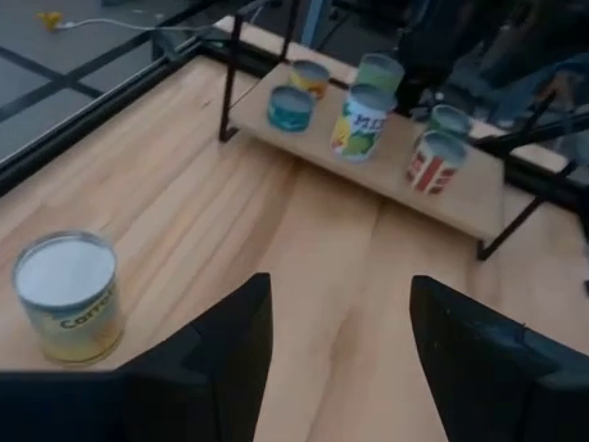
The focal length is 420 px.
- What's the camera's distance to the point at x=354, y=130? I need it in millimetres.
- 541 mm
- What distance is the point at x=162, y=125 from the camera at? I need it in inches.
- 23.3 in
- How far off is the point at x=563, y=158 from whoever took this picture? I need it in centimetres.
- 80.5 cm
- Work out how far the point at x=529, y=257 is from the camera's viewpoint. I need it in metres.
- 0.586 m
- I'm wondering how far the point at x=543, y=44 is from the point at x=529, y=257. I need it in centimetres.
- 34.1 cm
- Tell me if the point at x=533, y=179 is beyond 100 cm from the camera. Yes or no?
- No
